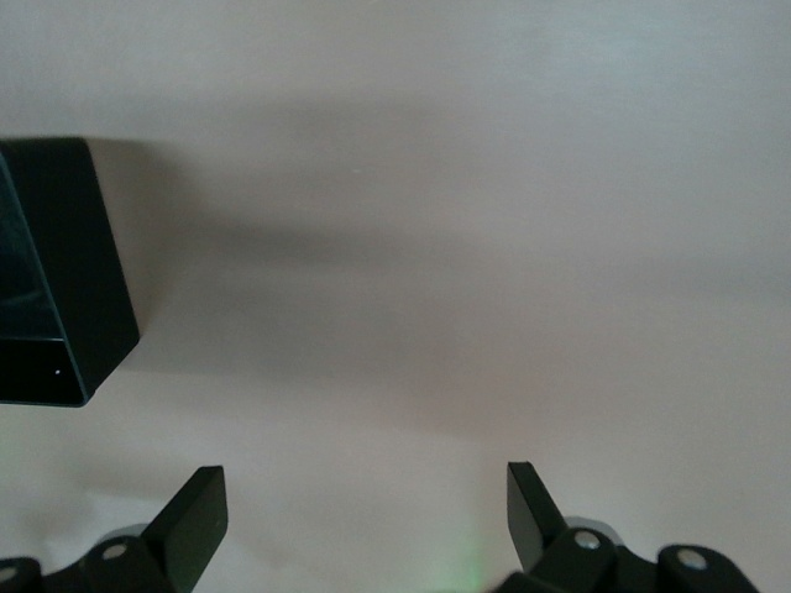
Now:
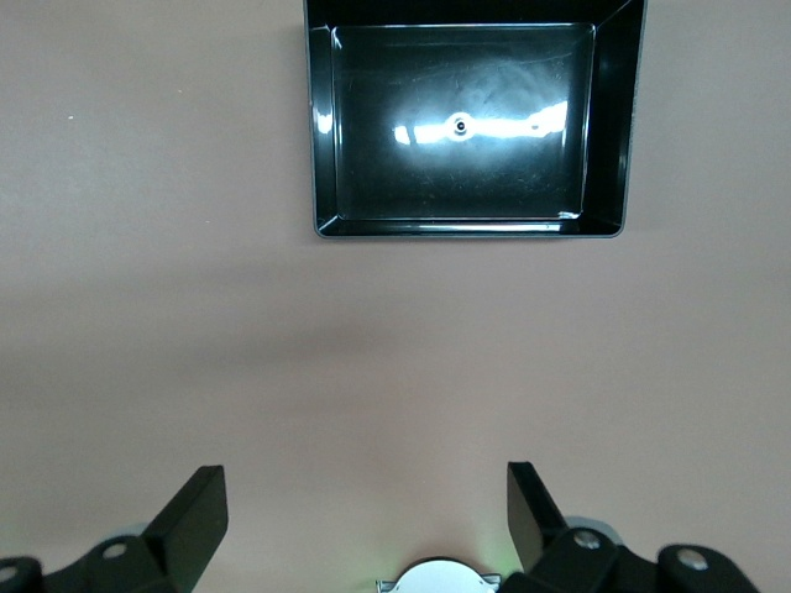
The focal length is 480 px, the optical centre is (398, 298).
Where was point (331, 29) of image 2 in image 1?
out of view
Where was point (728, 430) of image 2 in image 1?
out of view
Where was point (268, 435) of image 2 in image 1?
[374, 440]
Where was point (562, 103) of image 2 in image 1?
out of view
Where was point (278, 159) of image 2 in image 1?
[478, 103]
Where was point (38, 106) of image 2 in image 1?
out of view
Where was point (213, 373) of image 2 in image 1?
[321, 362]
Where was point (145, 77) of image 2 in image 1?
out of view
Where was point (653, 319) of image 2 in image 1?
out of view
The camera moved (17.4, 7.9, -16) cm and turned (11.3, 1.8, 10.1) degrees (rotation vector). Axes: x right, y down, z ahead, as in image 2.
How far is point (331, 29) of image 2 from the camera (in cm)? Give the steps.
In image 1: out of view, so can't triangulate
Depth ~ 53.5 cm
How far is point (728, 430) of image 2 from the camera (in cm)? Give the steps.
In image 1: out of view, so can't triangulate
Depth ~ 64.2 cm
